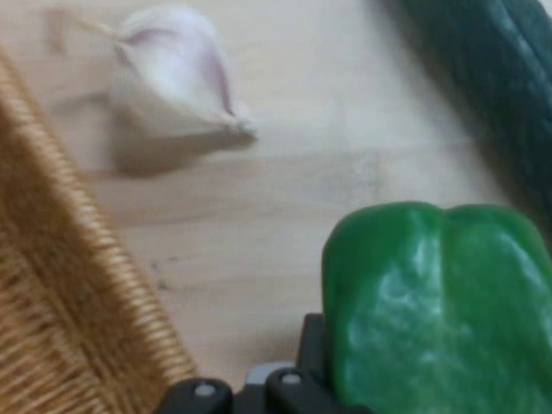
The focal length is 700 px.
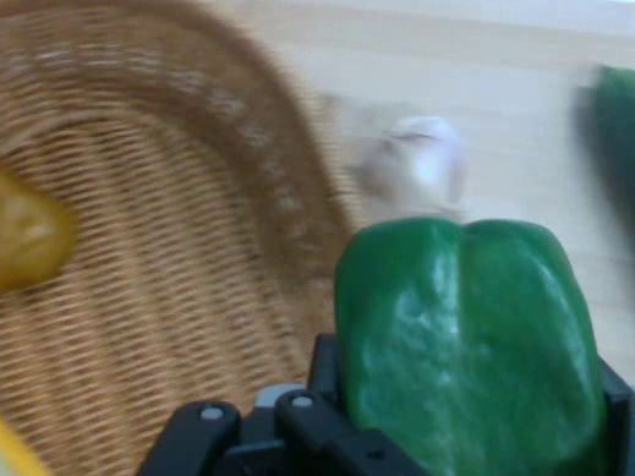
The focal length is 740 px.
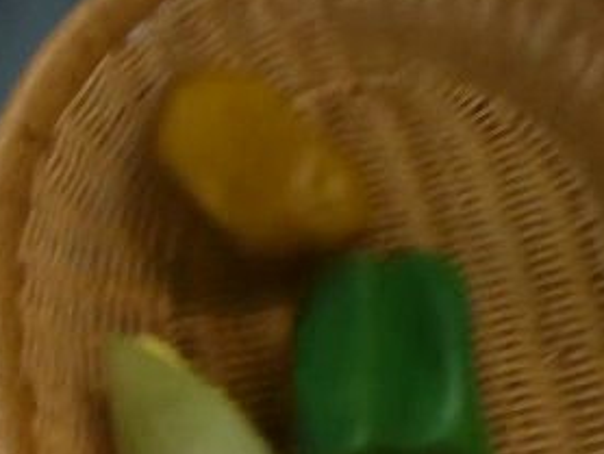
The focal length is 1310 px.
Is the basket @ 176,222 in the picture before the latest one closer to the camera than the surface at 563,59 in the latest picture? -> yes
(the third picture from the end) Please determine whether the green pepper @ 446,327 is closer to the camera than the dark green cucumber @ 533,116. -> yes
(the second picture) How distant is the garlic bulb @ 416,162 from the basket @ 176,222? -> 127 mm
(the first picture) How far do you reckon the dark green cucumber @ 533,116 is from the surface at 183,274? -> 144 mm
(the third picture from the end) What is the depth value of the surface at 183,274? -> 278 mm
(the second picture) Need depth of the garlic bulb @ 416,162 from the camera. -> 346 mm
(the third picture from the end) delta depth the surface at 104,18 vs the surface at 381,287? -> 153 mm
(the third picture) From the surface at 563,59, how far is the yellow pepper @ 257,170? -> 123 mm
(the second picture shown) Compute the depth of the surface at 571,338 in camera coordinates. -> 138 mm
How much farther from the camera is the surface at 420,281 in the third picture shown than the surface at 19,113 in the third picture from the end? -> 214 mm
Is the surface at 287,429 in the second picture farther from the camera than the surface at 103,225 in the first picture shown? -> no
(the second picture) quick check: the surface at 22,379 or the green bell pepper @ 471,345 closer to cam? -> the green bell pepper @ 471,345
